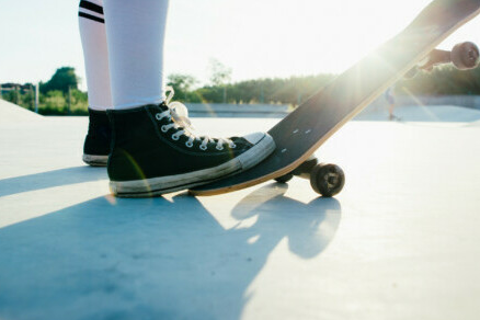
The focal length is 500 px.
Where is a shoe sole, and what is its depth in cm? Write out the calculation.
Position in the image: (193, 176)
Edge pixels: (114, 194), (274, 148)
Apparent size = √((274 - 114)² + (194 - 148)²) = 166 px
Physical size ≈ 26.7 cm
Distance from the camera = focal length × physical size / apparent size = 500 × 26.7 / 166 = 80.4 cm
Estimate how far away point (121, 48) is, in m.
0.79
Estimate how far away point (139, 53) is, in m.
0.79
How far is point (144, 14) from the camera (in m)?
0.79
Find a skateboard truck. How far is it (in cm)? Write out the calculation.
Position in the image: (453, 57)
Edge pixels: (404, 75), (479, 52)
Apparent size = √((479 - 404)² + (75 - 52)²) = 78 px
Physical size ≈ 14.5 cm
Distance from the camera = focal length × physical size / apparent size = 500 × 14.5 / 78 = 92.9 cm
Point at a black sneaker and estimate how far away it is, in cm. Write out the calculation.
Position in the image: (173, 152)
Edge pixels: (112, 152), (270, 152)
Apparent size = 270 - 112 = 158 px
Physical size ≈ 25.3 cm
Distance from the camera = focal length × physical size / apparent size = 500 × 25.3 / 158 = 80.1 cm
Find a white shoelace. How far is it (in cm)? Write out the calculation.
Position in the image: (186, 125)
Edge pixels: (166, 102), (223, 149)
Apparent size = √((223 - 166)² + (149 - 102)²) = 74 px
Physical size ≈ 12.8 cm
Distance from the camera = focal length × physical size / apparent size = 500 × 12.8 / 74 = 86.5 cm
